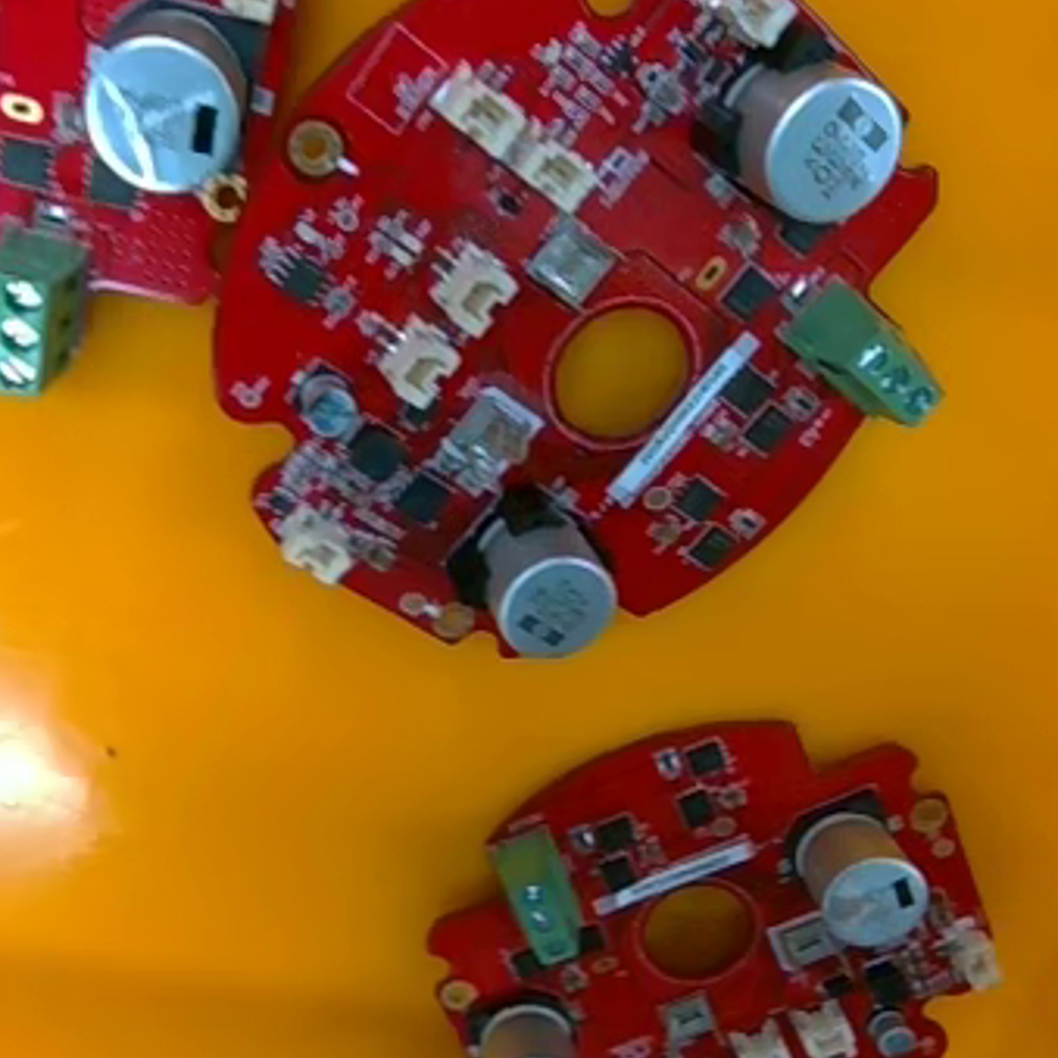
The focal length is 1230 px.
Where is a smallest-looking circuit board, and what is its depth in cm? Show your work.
Location: (703, 972)
Edge pixels: (441, 1002), (977, 895)
Size in pixels = sqrt((977 - 441)**2 + (1002 - 895)**2) = 547 px
Actual size ~ 9.2 cm
Distance from the camera = focal length * actual size / size in pixels = 1230 * 9.2 / 547 = 20.7 cm
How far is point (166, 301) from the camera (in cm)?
15.9
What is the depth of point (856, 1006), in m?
0.211
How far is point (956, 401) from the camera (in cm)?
17.3
